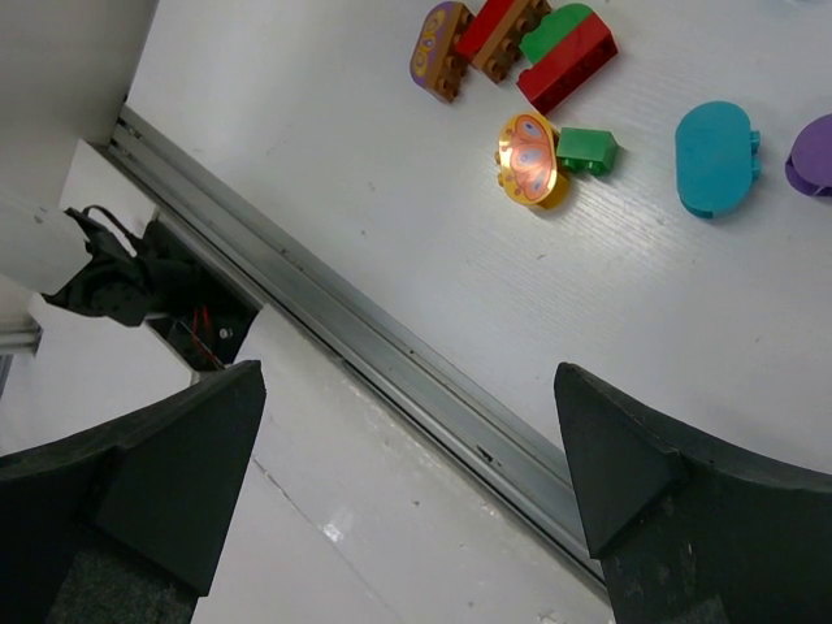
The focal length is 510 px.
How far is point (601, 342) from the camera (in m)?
0.352
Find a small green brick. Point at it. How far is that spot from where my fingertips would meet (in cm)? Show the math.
Where the fingertips would meet: pixel (407, 374), depth ~ 14.9 cm
Small green brick: pixel (585, 150), depth ~ 32.5 cm
Ahead = object depth - fingertip depth = 32.5 - 14.9 = 17.6 cm
Right of the fingertips ~ 10.7 cm
Down from the fingertips ~ -12.0 cm
Straight-line distance = sqrt(ahead**2 + right**2 + down**2) = sqrt(17.6**2 + 10.7**2 + (-12.0)**2) = 23.8 cm
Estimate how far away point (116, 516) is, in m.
0.081
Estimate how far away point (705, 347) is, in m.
0.320
